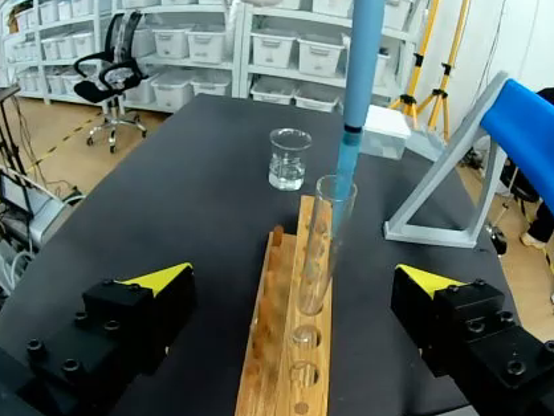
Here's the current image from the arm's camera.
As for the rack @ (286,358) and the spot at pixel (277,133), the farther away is the spot at pixel (277,133).
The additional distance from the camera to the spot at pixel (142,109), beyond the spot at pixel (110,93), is 74.9 cm.
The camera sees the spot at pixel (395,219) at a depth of 37.6 cm.
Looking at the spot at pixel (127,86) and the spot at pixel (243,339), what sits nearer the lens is the spot at pixel (243,339).
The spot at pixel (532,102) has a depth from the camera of 16.6 cm.
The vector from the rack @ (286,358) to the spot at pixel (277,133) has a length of 33.5 cm.
